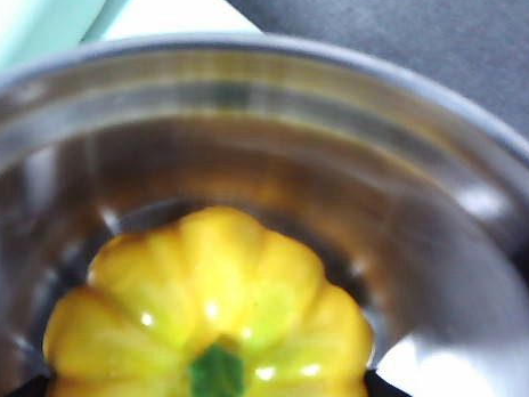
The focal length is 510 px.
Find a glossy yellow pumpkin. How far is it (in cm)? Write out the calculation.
Location: (209, 370)
Edge pixels: (54, 372), (361, 377)
Size in the image = √((361 − 54)² + (377 − 372)²) = 307 px
True size ≈ 6.2 cm
Distance from the camera = focal length × true size ÷ size in the image = 510 × 6.2 ÷ 307 = 10.3 cm
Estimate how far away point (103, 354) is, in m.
0.099
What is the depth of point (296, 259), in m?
0.106
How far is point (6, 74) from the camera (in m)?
0.079
